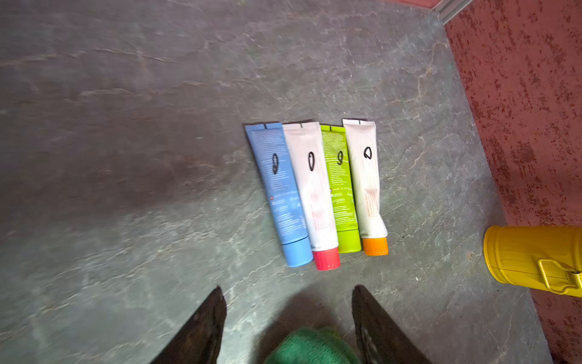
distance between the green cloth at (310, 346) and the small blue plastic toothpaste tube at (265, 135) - 20 centimetres
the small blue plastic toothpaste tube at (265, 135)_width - 3 centimetres
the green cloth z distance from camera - 18 centimetres
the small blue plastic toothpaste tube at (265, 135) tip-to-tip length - 15 centimetres
